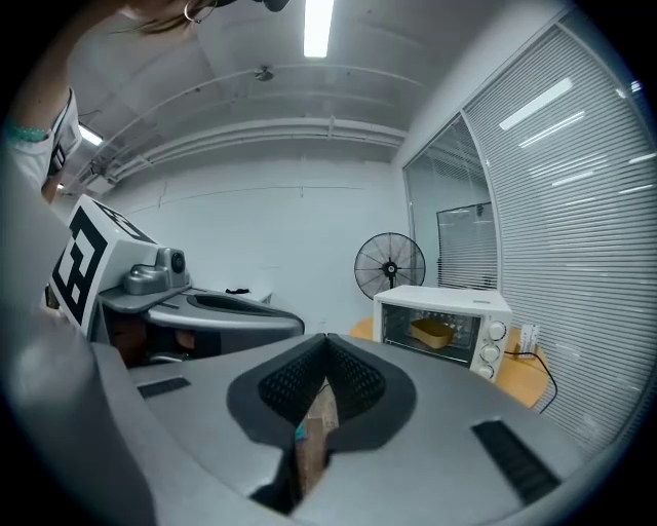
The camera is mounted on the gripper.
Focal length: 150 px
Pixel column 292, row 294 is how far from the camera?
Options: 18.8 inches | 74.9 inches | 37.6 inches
74.9 inches
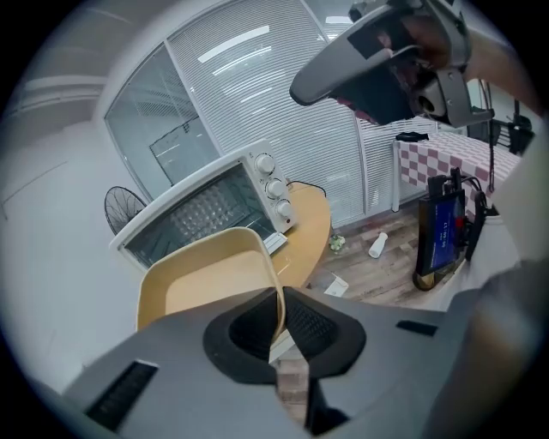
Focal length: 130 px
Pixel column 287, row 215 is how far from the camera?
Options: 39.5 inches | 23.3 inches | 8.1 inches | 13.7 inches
13.7 inches
